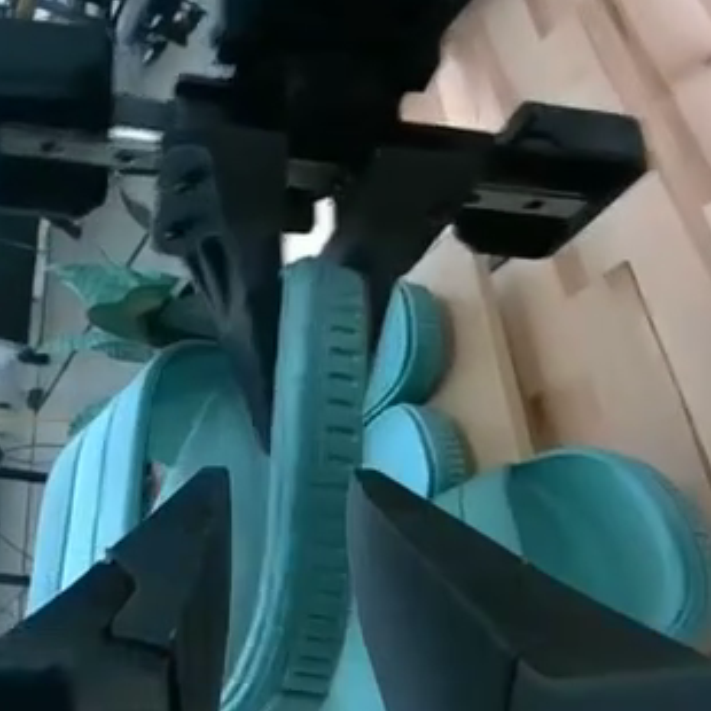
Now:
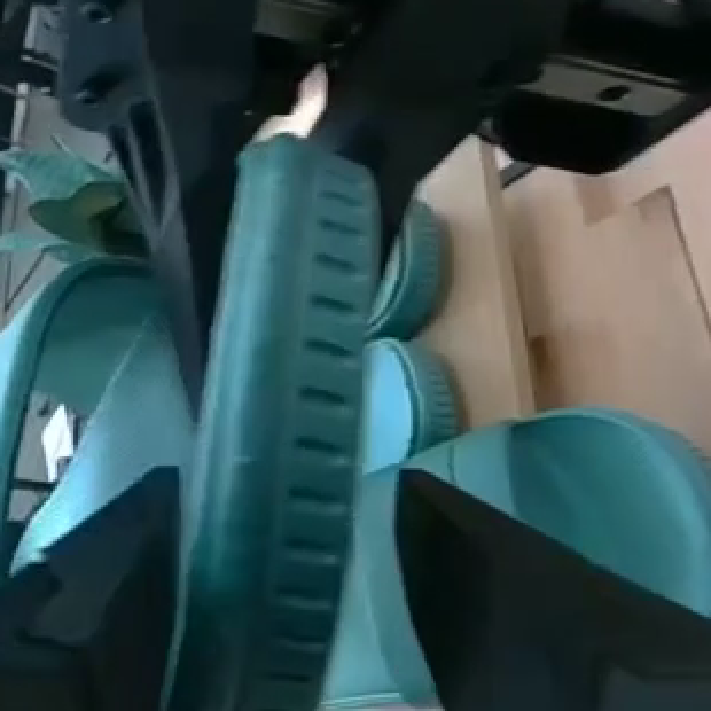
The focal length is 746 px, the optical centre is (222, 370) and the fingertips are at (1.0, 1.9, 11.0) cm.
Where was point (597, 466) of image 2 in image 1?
[582, 495]
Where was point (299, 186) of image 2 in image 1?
[319, 289]
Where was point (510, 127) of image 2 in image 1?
[468, 232]
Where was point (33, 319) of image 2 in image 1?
[146, 386]
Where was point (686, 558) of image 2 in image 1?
[658, 564]
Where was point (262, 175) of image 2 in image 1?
[297, 283]
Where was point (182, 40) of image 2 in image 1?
[245, 203]
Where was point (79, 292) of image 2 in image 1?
[178, 370]
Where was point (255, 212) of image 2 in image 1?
[295, 308]
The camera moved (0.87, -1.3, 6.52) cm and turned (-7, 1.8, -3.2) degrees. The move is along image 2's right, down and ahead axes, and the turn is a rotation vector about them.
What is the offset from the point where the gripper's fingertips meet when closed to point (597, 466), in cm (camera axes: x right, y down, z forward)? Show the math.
In image 1: (582, 495)
Lens distortion: small
Corrected for the turn = (582, 495) rotated by (7, -1.8, 3.2) degrees = (544, 420)
Shift in x = 544 - 597 = -53 px
Pixels from centre = 544 - 222 = 322 px
Depth = (focal length × move right - pixels from centre × move ahead) / shift = (746 × 0.87 - 322 × 6.52) / (-53) = (649.02 - 2099.44) / (-53) = -1450.42 / (-53) = 27.4 cm
Right of the camera = (x - centre x) × depth / focal length = (597 - 222) × 27.4 / 746 = 13.8 cm
Down from the camera = (y - centre y) × depth / focal length = (466 - 370) × 27.4 / 746 = 3.5 cm
Offset = (right, down, depth) - fingertips = (13.8, 3.5, 27.4) - (1.0, 1.9, 11.0) = (12.8, 1.6, 16.4) cm
If I closed now, would that point be between the fingertips? no
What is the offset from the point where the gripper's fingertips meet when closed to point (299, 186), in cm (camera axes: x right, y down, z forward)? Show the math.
In image 1: (319, 289)
Lens distortion: small, but the parallax is too slight for a reliable depth
Depth by eye ≈ 9.7 cm
Right of the camera = (x - centre x) × depth / focal length = (299 - 222) × 9.7 / 746 = 1.0 cm
Down from the camera = (y - centre y) × depth / focal length = (186 - 370) × 9.7 / 746 = -2.4 cm
Offset = (right, down, depth) - fingertips = (1.0, -2.4, 9.7) - (1.0, 1.9, 11.0) = (0.0, -4.3, -1.3) cm
If I closed now, would that point be between the fingertips? no
